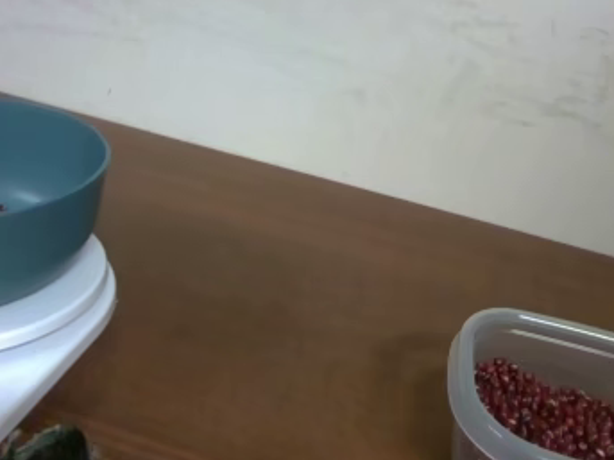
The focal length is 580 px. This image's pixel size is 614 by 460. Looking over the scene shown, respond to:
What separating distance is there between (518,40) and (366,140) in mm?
179

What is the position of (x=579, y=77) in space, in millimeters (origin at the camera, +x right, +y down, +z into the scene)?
(260, -146, 532)

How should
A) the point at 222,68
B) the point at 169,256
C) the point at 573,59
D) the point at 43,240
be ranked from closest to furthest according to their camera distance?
the point at 43,240 → the point at 169,256 → the point at 573,59 → the point at 222,68

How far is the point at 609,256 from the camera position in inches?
23.38

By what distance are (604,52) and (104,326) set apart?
48.1cm

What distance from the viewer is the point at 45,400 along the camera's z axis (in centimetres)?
31.8

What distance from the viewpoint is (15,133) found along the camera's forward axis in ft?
1.285

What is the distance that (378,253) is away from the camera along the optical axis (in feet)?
1.696

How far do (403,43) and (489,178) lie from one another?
16.3 centimetres

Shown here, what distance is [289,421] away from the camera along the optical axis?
0.328m

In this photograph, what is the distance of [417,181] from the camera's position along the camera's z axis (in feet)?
2.024

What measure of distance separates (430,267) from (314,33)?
258 mm

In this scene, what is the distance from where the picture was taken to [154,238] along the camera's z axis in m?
0.477

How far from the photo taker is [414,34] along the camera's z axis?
21.86 inches

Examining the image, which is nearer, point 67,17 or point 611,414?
point 611,414

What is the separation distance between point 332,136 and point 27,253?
0.379 meters

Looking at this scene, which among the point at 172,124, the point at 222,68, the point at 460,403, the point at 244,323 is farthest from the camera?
the point at 172,124

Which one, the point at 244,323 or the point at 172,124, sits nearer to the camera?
the point at 244,323

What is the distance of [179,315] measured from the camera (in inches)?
15.62

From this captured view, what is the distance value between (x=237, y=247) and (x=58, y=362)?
19.1 centimetres

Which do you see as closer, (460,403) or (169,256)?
(460,403)

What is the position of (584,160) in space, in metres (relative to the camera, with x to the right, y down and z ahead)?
(0.281, -0.071, 0.561)

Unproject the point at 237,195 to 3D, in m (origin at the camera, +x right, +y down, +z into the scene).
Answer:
(-0.064, -0.032, 0.567)
